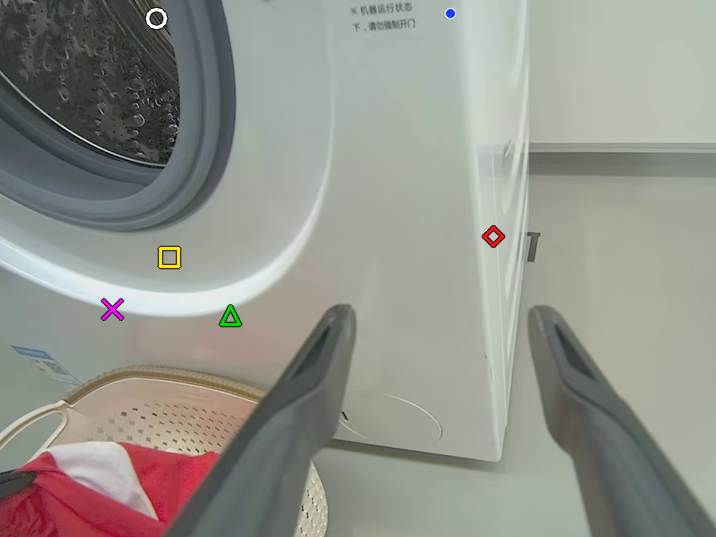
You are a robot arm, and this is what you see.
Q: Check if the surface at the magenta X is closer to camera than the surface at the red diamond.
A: No
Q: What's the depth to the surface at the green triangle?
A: 386 mm
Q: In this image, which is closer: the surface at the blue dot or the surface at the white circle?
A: The surface at the blue dot
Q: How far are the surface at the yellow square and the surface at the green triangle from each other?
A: 70 mm
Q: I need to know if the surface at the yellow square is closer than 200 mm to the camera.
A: No
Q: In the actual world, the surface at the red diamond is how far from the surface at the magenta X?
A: 353 mm
